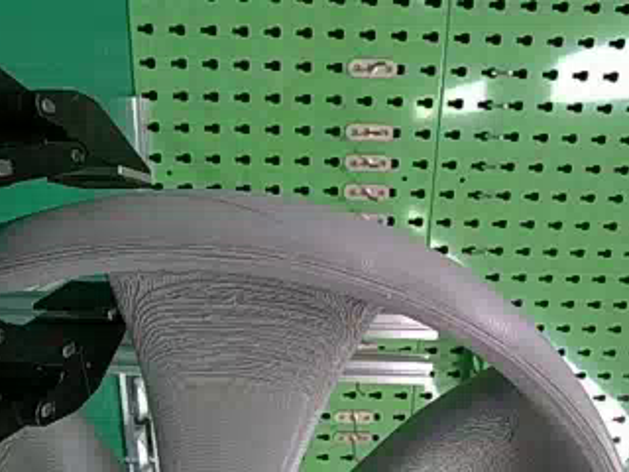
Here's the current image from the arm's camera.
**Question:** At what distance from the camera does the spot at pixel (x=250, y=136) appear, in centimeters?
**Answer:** About 70.8 cm.

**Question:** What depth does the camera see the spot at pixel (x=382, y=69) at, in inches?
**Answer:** 26.8 in, roughly.

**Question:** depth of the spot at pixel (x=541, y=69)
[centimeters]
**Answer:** I'd estimate 68.0 cm.

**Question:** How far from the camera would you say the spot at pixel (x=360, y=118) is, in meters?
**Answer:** About 0.700 m.

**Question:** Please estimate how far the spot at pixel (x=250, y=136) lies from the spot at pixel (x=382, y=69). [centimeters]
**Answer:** Roughly 24.0 cm in a straight line.

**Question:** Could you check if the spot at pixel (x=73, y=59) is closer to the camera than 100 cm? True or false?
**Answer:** true

